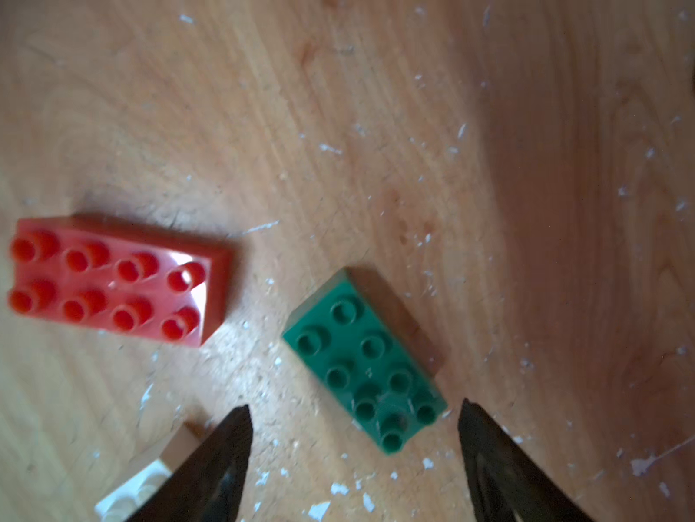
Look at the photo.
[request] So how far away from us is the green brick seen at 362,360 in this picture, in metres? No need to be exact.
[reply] Roughly 0.11 m
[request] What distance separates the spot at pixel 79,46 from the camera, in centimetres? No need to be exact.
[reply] Roughly 11 cm
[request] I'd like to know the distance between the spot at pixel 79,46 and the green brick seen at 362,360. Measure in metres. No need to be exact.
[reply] Roughly 0.15 m
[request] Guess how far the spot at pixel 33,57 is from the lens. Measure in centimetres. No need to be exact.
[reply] Roughly 11 cm
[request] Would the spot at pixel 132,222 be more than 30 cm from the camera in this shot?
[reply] No
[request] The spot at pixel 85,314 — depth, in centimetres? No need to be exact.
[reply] Roughly 10 cm
